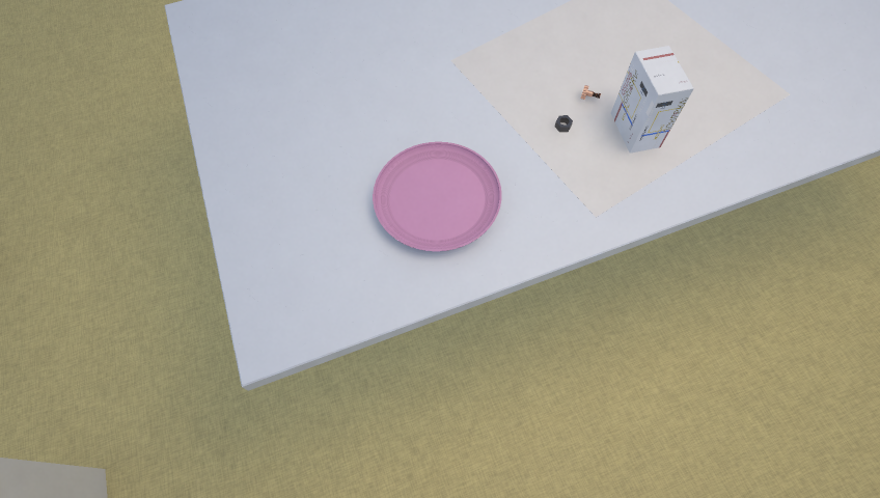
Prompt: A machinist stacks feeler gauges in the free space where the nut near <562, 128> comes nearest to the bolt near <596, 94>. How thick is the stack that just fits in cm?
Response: 5.2 centimeters

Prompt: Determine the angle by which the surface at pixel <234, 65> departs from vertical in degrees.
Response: 90 degrees

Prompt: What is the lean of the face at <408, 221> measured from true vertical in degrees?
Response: 90 degrees

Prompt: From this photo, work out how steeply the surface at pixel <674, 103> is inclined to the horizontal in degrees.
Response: 90 degrees

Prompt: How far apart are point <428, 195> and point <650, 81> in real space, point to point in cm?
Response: 37.3 centimeters

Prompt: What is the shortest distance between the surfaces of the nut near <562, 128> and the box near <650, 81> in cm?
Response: 7.5 centimeters

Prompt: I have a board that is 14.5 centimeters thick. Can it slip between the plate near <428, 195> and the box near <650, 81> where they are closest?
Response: yes

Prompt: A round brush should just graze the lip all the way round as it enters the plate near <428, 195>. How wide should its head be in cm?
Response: 19.8 centimeters

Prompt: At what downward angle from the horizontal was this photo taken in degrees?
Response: 63 degrees

